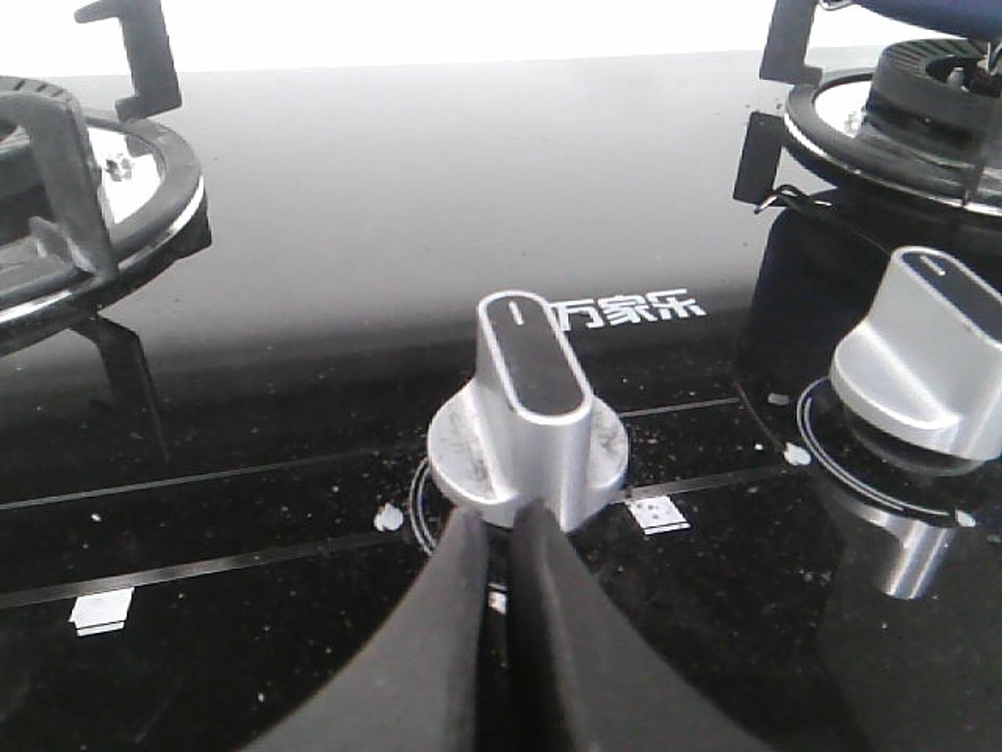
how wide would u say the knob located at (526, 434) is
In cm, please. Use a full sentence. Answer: A gripper closing on the knob located at (526, 434) needs an opening of about 3.9 cm.
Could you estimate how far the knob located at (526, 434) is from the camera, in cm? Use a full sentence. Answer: The depth of the knob located at (526, 434) is 13.4 cm.
